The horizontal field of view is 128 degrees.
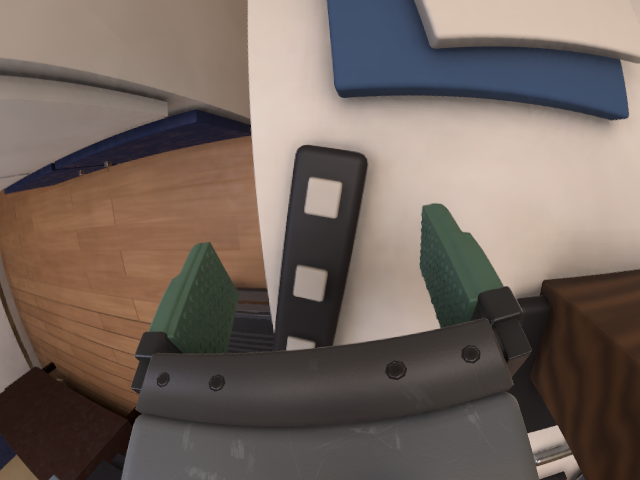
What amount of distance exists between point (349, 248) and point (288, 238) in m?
0.039

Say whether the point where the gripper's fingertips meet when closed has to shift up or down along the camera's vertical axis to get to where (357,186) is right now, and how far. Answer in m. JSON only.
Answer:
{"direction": "up", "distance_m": 0.038}

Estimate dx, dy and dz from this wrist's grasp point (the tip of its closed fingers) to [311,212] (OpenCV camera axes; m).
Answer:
(-0.005, -0.023, 0.036)

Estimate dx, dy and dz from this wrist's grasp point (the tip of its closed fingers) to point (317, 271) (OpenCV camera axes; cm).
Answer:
(-0.1, 1.2, 4.5)

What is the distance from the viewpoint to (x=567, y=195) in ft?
0.491

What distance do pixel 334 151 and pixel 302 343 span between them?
130mm

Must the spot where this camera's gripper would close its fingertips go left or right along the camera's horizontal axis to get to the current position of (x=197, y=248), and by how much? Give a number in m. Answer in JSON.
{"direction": "left", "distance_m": 0.055}

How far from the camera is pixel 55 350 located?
5.496ft

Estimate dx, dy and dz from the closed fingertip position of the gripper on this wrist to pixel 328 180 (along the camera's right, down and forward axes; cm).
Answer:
(0.5, -4.1, 3.0)

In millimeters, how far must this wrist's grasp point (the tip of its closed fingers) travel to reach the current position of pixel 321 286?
51

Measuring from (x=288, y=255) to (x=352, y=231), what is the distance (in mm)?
43

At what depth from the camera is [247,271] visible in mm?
1066

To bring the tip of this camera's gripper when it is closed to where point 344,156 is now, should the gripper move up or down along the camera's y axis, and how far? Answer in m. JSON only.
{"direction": "up", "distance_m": 0.055}

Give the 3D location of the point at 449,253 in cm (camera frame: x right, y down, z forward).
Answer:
(4.4, 0.5, 9.0)

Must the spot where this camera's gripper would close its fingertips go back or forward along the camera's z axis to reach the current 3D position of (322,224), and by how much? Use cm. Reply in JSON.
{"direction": "forward", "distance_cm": 4.0}

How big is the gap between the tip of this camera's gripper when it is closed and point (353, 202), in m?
0.049

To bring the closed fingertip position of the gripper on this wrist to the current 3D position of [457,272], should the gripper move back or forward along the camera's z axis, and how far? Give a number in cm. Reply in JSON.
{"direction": "back", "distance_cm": 4.8}

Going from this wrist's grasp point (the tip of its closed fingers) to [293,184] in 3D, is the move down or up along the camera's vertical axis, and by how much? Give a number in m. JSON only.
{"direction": "up", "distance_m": 0.041}

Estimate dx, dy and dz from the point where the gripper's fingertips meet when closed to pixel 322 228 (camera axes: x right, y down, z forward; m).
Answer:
(0.002, -0.014, 0.041)

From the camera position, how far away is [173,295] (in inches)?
3.90
